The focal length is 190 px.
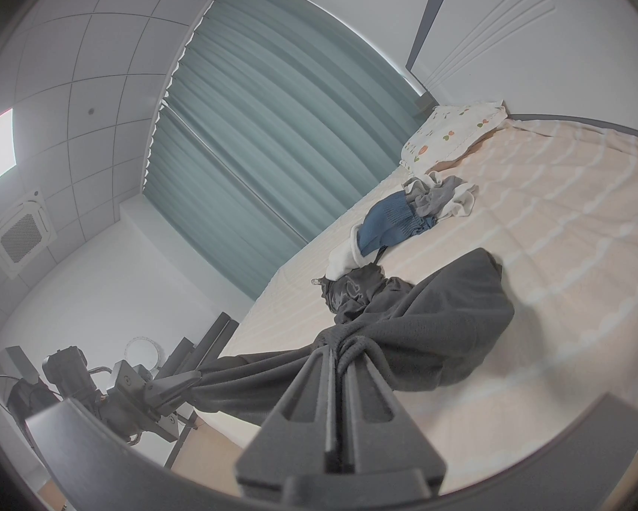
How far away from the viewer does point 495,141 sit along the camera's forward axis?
385mm

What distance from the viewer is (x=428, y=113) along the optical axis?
0.983 meters

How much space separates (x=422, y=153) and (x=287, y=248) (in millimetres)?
1849

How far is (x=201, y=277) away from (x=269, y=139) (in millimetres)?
2257

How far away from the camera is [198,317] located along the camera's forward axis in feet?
8.636

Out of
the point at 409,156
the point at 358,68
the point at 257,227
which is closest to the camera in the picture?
the point at 409,156

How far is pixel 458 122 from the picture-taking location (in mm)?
487

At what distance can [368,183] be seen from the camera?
63.03 inches

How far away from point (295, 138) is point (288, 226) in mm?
905

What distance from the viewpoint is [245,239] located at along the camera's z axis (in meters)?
2.395

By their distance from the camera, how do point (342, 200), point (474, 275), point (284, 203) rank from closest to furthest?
point (474, 275) < point (342, 200) < point (284, 203)

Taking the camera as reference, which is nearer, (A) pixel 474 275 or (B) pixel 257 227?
(A) pixel 474 275

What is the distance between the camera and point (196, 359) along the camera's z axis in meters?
2.112

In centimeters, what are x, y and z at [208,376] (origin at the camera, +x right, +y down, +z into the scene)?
(-12.0, 13.0, 17.4)

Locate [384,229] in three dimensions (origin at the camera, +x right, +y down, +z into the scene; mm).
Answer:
(170, -66, 481)

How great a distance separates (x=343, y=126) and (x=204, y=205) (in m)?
1.941

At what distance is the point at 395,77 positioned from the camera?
104.5cm

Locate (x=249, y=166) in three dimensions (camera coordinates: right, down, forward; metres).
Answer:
(-0.722, -0.891, 1.808)

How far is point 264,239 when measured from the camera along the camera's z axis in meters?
2.305

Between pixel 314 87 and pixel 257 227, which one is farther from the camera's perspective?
pixel 257 227

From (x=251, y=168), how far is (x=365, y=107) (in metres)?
1.226

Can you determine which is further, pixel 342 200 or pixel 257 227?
pixel 257 227

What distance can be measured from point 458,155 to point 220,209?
242.8 cm
